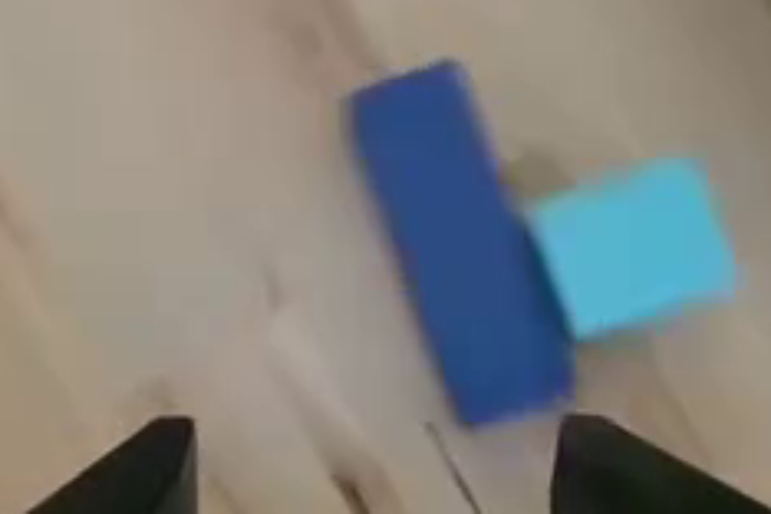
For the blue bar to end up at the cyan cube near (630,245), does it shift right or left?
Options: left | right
right
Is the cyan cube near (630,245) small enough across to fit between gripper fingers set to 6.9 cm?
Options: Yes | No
Yes
